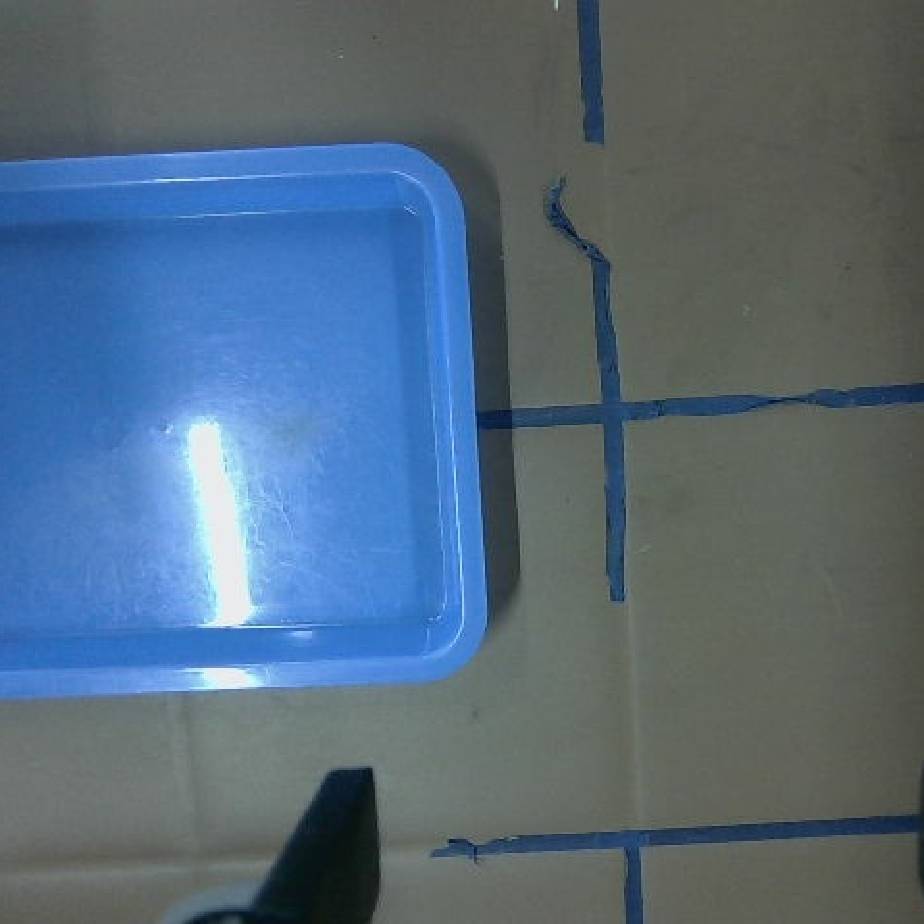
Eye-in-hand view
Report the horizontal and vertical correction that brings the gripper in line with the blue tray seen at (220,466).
Left by 20.1 cm; up by 2.7 cm.

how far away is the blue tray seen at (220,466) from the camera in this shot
46.8 cm.

